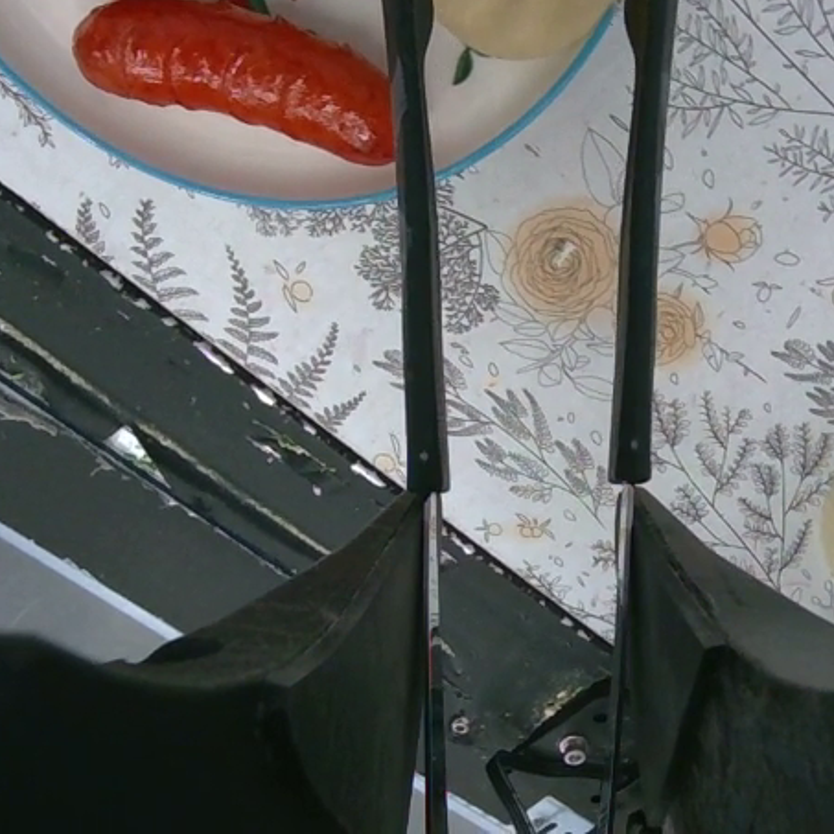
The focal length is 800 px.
### Moving the plate @ 17,10 which way, right or left, would make it more off-centre in the picture?
left

### In the picture, is moving to the plate @ 17,10 from the centre a move towards or away from the left edge?
towards

### If the gripper moved a little to the right in this view, would it get closer to the glossy red sausage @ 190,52?
no

